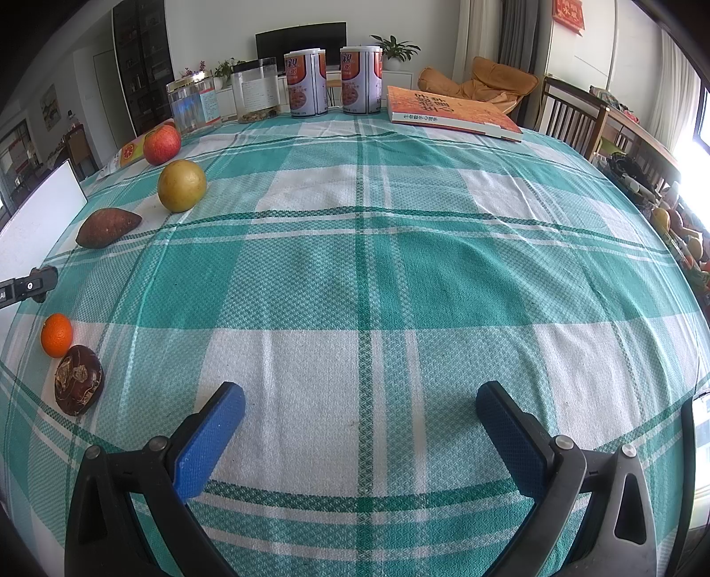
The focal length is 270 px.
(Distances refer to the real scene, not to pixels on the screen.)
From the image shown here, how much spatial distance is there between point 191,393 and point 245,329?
43 mm

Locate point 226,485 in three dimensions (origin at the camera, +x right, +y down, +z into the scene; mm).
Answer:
(-54, 74, 85)

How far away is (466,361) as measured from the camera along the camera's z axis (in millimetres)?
118

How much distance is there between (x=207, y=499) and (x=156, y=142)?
444 millimetres

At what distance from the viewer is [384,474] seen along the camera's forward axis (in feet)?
0.30

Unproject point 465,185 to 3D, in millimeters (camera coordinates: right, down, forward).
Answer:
(93, -105, 210)

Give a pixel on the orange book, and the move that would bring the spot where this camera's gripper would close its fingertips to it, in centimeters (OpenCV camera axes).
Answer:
(448, 110), offset (13.0, -32.3, 18.2)

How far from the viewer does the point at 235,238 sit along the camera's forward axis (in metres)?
0.17

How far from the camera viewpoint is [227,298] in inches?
5.58

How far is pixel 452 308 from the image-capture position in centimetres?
13.7

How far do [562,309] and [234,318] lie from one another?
19.1 cm

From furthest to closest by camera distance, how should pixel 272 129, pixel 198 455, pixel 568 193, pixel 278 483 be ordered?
1. pixel 272 129
2. pixel 568 193
3. pixel 278 483
4. pixel 198 455

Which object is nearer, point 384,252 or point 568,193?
point 384,252

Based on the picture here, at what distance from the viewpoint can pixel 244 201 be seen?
0.654 feet

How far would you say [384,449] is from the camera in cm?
9.7

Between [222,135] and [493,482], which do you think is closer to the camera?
[493,482]

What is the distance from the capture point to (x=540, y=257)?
0.524 feet

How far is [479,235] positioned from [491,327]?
0.07 meters
